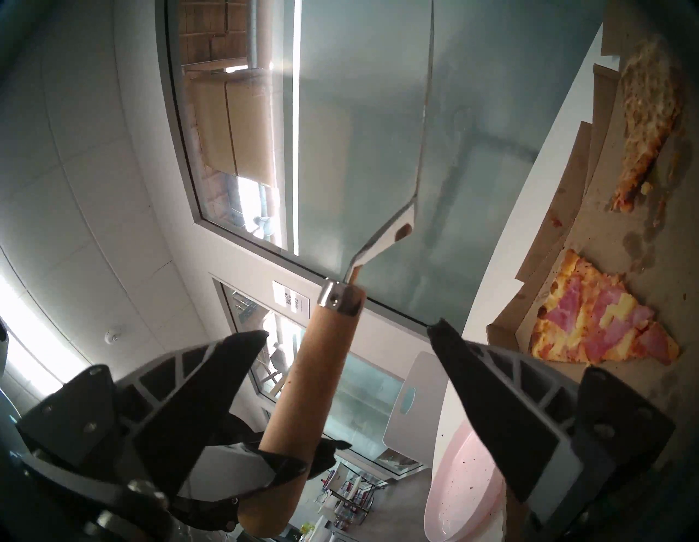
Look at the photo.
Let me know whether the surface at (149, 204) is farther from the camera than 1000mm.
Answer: yes
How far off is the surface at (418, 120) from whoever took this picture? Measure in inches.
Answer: around 33.5in
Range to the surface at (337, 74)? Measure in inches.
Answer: around 34.7in
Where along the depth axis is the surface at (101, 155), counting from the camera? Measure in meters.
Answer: around 1.517m
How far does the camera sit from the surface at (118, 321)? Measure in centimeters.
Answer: around 209.7cm
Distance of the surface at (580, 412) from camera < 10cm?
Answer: yes
